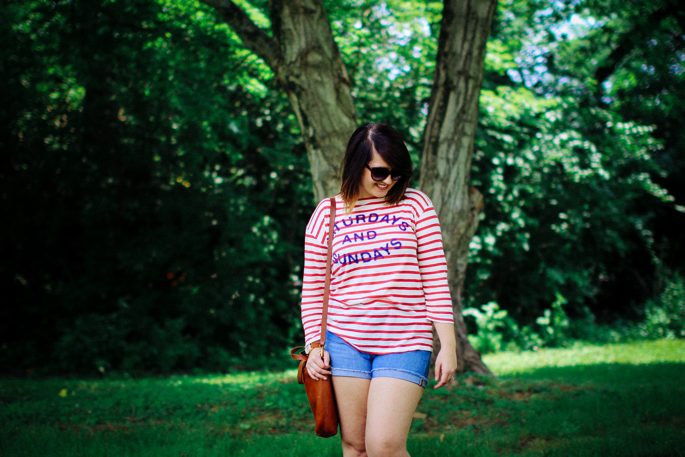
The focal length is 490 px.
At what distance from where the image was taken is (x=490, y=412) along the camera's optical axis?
14.3 ft

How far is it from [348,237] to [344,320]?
0.36 m

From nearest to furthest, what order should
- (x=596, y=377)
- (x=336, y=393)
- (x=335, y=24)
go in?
1. (x=336, y=393)
2. (x=596, y=377)
3. (x=335, y=24)

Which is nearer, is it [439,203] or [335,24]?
[439,203]

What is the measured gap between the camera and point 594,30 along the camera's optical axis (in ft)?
33.1

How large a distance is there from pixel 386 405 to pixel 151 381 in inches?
215

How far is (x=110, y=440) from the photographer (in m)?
3.70

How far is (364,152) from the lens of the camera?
216 centimetres

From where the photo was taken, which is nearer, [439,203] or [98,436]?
[98,436]

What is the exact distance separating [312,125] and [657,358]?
713 centimetres

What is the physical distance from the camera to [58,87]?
8.17 metres

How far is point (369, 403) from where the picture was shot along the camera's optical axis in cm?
203

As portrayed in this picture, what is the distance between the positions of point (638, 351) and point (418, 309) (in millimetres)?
8675

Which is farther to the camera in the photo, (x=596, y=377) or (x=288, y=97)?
(x=596, y=377)

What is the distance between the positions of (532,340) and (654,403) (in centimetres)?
597

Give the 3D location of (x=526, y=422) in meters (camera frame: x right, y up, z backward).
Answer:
(1.54, -1.62, -4.07)

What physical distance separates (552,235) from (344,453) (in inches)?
360

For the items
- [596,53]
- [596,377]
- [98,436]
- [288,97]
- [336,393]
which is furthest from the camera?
[596,53]

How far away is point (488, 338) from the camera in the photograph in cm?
959

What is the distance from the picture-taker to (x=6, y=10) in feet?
24.5

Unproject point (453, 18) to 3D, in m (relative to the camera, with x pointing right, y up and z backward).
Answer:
(1.12, 2.11, -4.90)

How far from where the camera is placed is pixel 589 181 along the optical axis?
365 inches

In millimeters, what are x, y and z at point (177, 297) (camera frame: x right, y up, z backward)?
(-2897, -1210, -8508)
